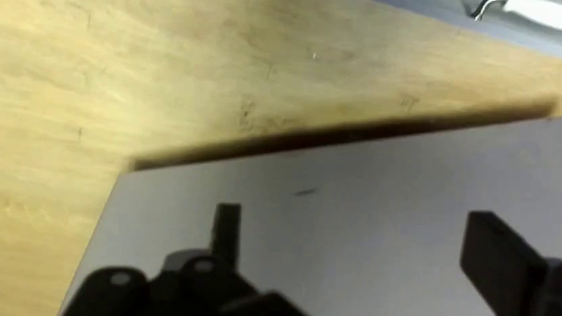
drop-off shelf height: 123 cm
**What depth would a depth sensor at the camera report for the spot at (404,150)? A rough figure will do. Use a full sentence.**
The depth at the spot at (404,150) is 406 mm.

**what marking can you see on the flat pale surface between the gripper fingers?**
there's a small dark smudge or streak on it.

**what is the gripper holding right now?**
it doesn't look like it's holding anything, its black fingers are apart with nothing gripped between them.

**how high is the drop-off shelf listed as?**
123 cm

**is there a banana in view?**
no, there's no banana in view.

